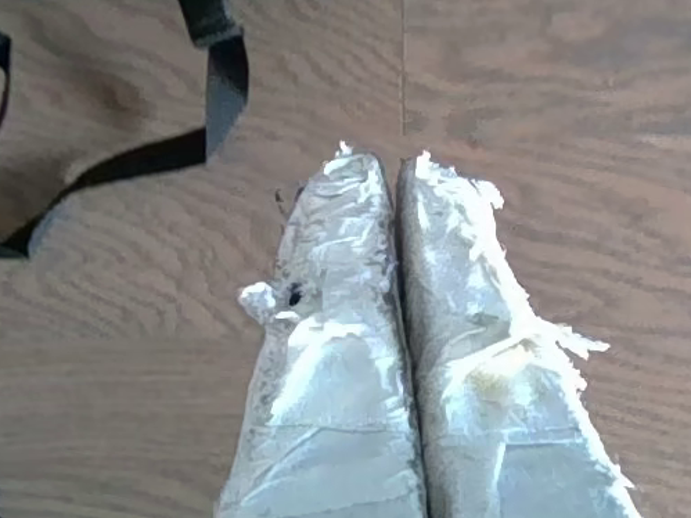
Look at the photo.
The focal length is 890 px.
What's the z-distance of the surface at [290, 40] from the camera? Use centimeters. That's 58.5 centimeters.
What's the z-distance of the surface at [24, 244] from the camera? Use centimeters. That's 58.5 centimeters.
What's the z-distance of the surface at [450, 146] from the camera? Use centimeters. That's 58.5 centimeters.
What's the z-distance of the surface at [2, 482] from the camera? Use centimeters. That's 60.6 centimeters.
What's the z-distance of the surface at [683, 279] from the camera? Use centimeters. That's 58.5 centimeters.
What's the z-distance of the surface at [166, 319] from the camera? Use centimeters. That's 59.6 centimeters.
